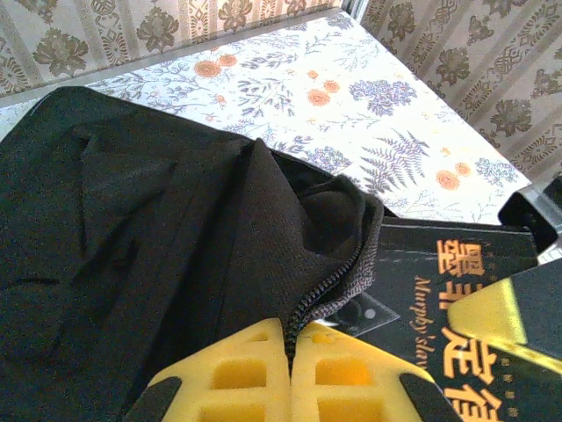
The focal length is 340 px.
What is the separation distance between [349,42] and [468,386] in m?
0.618

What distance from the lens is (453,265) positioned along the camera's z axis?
0.220m

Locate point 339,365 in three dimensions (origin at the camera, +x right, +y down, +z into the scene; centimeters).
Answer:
(1.2, 3.2, 7.1)

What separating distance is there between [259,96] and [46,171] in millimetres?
332

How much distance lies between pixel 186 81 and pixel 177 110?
0.061 metres

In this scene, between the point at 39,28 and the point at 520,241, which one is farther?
the point at 39,28

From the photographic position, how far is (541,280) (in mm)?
185

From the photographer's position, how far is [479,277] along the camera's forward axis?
0.213 metres

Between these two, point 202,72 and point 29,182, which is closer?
point 29,182

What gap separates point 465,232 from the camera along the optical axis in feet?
0.755

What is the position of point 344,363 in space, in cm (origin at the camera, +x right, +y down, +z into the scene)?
(1.3, 3.2, 7.1)

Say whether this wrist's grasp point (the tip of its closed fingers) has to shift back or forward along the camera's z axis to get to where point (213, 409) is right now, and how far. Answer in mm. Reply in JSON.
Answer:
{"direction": "back", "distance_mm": 35}

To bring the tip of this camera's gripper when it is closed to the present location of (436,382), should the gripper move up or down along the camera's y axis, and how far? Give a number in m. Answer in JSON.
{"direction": "down", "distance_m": 0.060}

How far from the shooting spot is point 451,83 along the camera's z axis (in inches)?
25.50

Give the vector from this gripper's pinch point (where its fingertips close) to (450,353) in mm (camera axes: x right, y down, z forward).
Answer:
(93, 47, 99)

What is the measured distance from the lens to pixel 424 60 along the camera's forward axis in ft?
2.205

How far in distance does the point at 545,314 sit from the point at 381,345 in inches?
3.40

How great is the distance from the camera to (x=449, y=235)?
0.758 feet

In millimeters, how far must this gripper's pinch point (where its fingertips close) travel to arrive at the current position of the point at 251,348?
22

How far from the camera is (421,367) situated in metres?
0.192

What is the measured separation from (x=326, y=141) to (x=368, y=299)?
33.7cm

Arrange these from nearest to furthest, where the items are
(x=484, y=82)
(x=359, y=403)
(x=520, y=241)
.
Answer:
(x=359, y=403), (x=520, y=241), (x=484, y=82)

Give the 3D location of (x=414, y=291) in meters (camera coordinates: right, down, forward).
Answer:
(0.082, 0.050, 0.215)

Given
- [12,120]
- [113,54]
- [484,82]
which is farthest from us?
[484,82]

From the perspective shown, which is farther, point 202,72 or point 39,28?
point 202,72

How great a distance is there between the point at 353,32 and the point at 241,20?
21.8 cm

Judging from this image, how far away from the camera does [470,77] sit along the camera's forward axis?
61.5 cm
